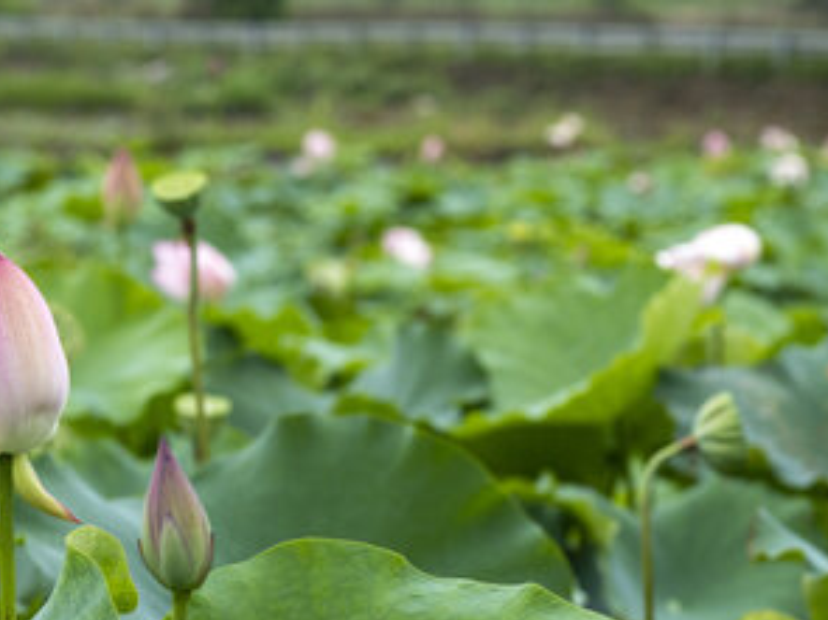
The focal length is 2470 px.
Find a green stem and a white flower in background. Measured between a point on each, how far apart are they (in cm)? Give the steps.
Green stem: at (195, 343), depth: about 221.2 cm
White flower in background: at (714, 256), depth: about 286.7 cm
Offset in the image plane: about 59.2 cm
Depth offset = 286.7 - 221.2 = 65.5 cm
Straight-line distance = sqrt(offset in the image plane^2 + depth offset^2) = sqrt(59.2^2 + 65.5^2) = 88.3 cm
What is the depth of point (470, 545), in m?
1.918
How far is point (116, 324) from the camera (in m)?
3.174
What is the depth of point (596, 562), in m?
2.202
